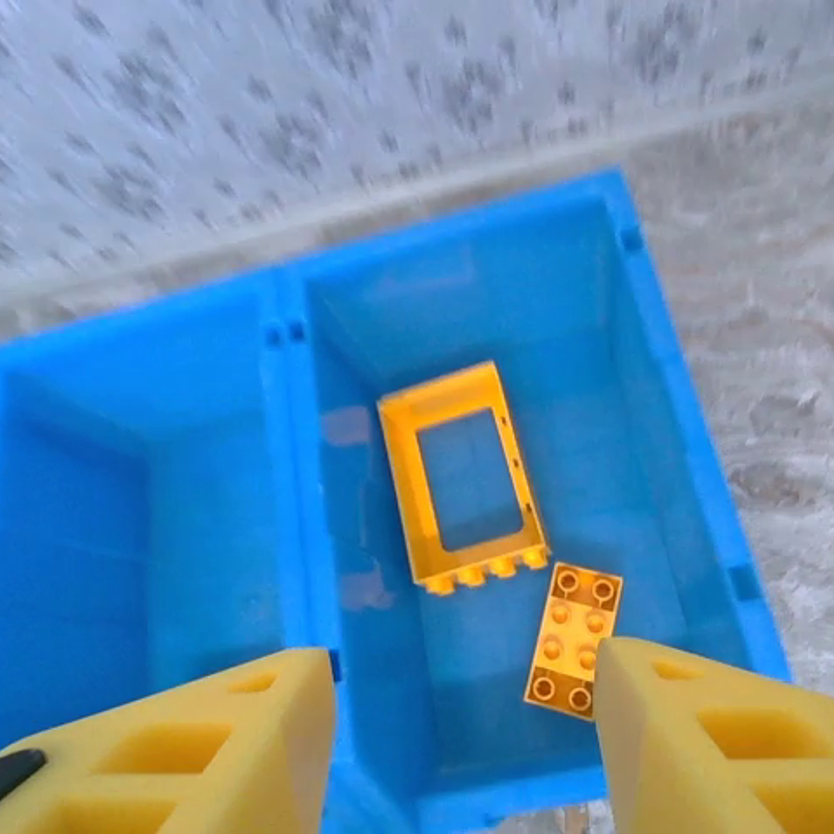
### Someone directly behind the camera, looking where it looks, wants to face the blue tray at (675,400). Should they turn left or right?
Right

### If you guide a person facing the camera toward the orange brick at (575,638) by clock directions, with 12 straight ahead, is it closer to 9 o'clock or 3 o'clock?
9 o'clock

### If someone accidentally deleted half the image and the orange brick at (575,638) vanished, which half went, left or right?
Right

